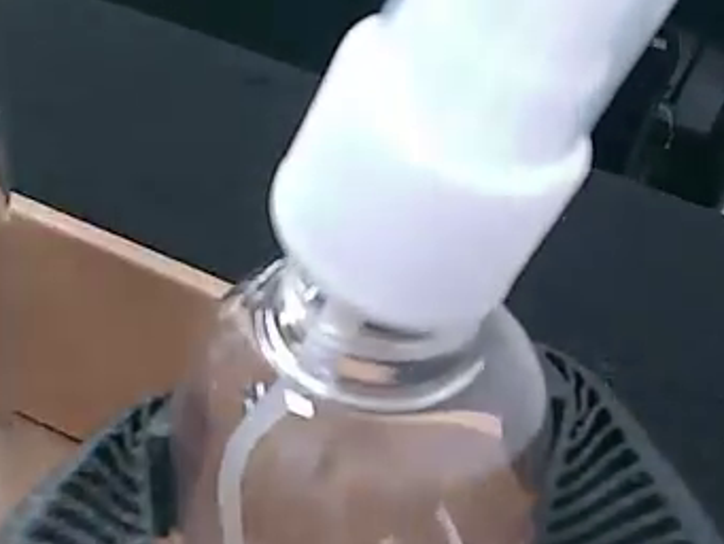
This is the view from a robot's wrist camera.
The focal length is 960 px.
Work out how much farther point [701, 111] lies from the camera than point [642, 247] does.
A. 81 inches B. 148 inches C. 44 inches D. 273 inches
C
In the actual world, point [642, 247] is how far from point [669, 75]?
A. 87 inches B. 14 inches C. 26 inches D. 48 inches
D
Estimate how far from the lens point [98, 173] is.
A. 6 inches B. 16 inches C. 10 inches D. 4 inches
C
What is the distance between the camera and point [9, 37]?
A. 23 inches B. 12 inches
B
Between point [669, 75] and point [582, 281], which is at greater depth?
A. point [582, 281] B. point [669, 75]
B
Give me the range from the camera to point [64, 154].
A. 10 inches B. 19 inches
A
Point [64, 154] from point [582, 281], distance?
A. 6 inches B. 3 inches
A
Checking: how far is point [98, 173] from point [9, 37]?
A. 3 inches B. 10 inches C. 5 inches D. 18 inches
A
